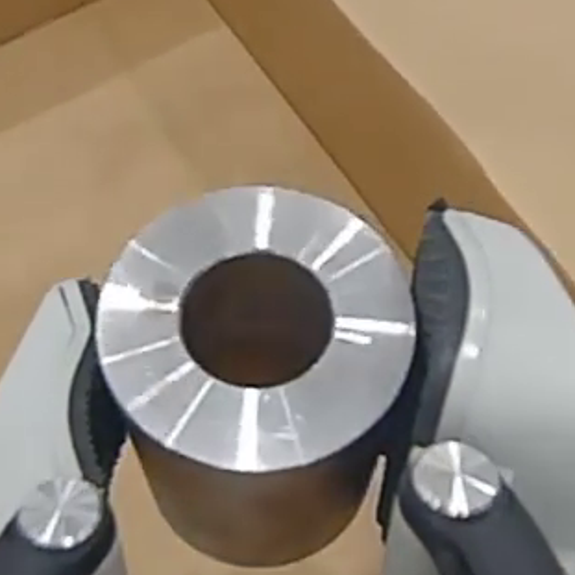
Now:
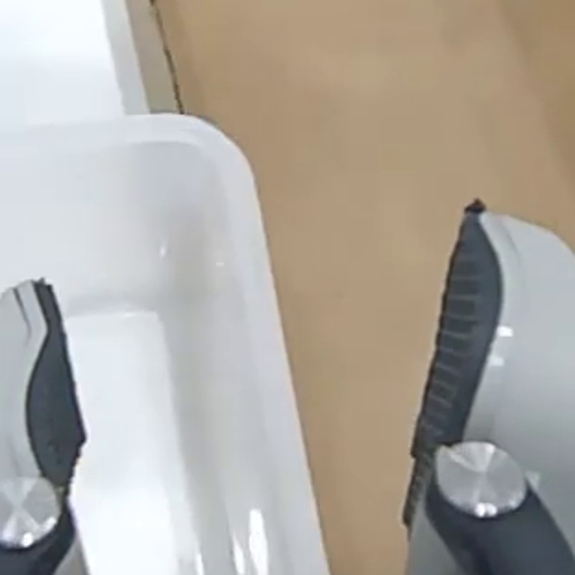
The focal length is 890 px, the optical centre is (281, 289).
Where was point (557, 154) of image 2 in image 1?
hidden
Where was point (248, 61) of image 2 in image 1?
out of view
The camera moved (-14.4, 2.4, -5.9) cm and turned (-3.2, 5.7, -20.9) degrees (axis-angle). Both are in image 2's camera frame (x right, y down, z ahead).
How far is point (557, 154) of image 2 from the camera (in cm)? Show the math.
Match in image 1: hidden, so can't triangulate
Depth ≈ 35.5 cm
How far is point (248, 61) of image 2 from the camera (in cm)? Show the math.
Match in image 1: out of view, so can't triangulate
Depth ≈ 34.8 cm
